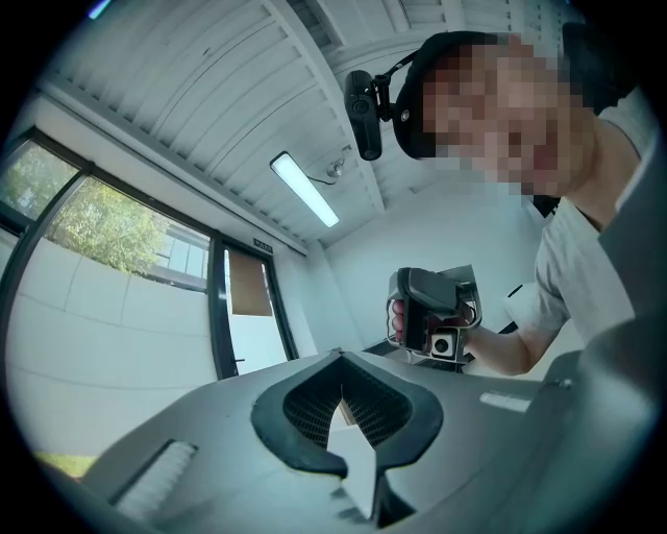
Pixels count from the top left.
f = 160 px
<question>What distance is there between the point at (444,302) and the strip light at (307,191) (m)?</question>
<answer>1.56 m</answer>
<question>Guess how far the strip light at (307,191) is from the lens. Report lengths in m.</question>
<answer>1.45 m</answer>
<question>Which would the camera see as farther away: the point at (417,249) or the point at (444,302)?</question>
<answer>The point at (417,249)</answer>
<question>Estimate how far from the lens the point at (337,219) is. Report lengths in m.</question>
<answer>1.94 m</answer>
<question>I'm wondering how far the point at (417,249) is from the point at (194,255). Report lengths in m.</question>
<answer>2.76 m</answer>
